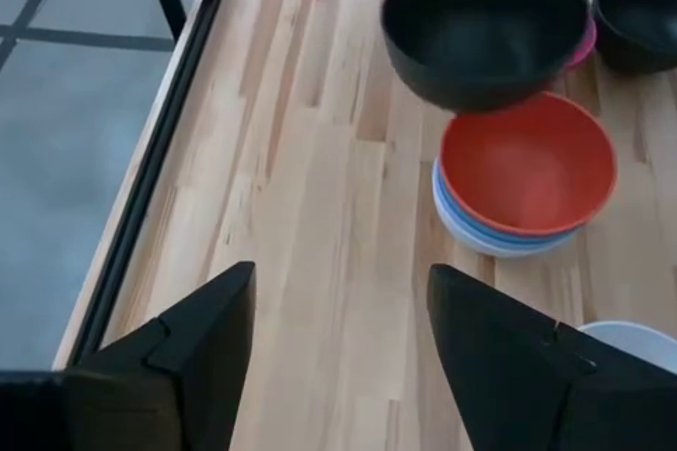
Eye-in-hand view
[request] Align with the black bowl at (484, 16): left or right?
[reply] Right, I think.
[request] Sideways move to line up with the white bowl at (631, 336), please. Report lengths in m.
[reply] 0.268 metres right or so.
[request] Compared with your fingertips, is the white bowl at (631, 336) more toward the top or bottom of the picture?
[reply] The white bowl at (631, 336) is nearer the bottom of the picture than the fingertips.
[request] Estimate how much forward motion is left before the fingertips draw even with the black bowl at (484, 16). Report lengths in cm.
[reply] Looks like 32.4 centimetres.
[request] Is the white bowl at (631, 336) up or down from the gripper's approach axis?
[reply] Shift down.
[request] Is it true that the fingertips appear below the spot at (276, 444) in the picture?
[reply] No.
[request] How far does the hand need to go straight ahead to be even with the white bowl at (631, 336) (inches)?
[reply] 9.1 inches ahead.
